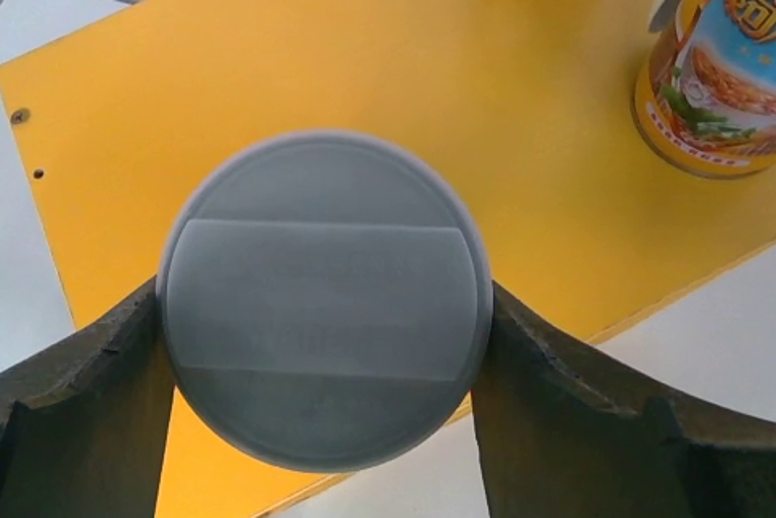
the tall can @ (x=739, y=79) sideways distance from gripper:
Right by 13 centimeters
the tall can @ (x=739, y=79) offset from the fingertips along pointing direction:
8 centimeters
